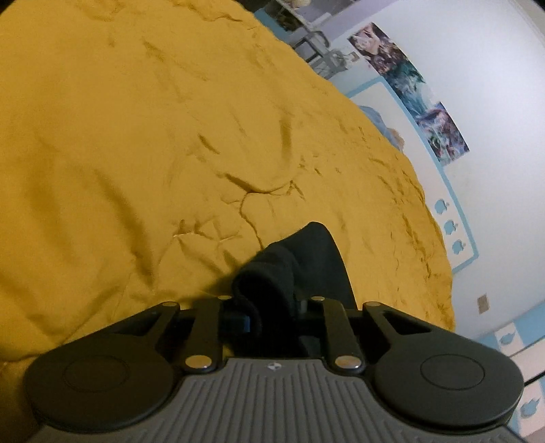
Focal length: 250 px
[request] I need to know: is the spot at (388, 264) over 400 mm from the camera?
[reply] yes
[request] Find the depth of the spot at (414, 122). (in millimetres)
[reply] 1671 mm
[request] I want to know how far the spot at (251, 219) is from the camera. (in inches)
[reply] 8.5 in
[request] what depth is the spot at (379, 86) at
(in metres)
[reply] 1.708 m
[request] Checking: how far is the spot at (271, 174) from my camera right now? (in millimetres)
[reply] 283 mm
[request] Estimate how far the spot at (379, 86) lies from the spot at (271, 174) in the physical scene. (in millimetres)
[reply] 1983 mm
